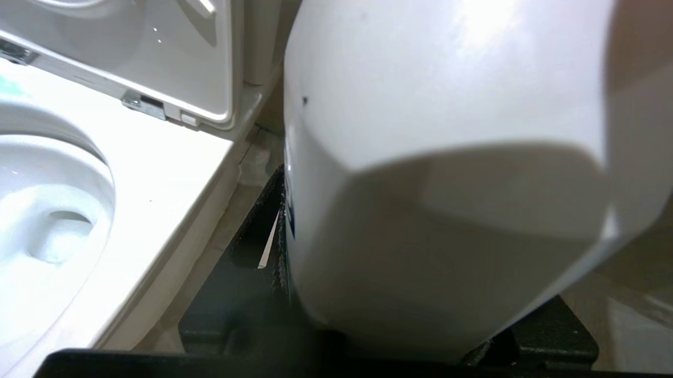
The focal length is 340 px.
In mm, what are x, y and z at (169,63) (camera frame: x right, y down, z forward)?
(-184, -139, 370)

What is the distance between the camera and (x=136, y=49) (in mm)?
364

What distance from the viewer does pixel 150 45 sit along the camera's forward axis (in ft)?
1.169

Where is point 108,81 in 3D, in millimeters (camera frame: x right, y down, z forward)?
(-277, -131, 407)

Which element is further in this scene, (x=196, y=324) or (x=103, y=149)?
(x=103, y=149)

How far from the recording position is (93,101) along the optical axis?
42.3cm

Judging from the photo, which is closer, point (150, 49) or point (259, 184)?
point (150, 49)

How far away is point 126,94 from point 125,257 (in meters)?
0.206

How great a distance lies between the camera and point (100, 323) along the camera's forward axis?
331 mm

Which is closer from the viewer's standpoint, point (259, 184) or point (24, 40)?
point (24, 40)

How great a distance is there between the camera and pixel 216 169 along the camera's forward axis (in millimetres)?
433

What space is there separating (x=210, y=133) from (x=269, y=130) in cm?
56.5

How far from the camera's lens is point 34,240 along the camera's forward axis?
1.669 ft

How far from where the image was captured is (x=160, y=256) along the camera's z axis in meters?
0.376

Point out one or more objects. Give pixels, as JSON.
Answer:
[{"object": "white bottle", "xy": [447, 132]}]

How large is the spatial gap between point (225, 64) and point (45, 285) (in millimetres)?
416

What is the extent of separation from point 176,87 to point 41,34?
0.154m

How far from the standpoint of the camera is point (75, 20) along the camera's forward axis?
0.352 m
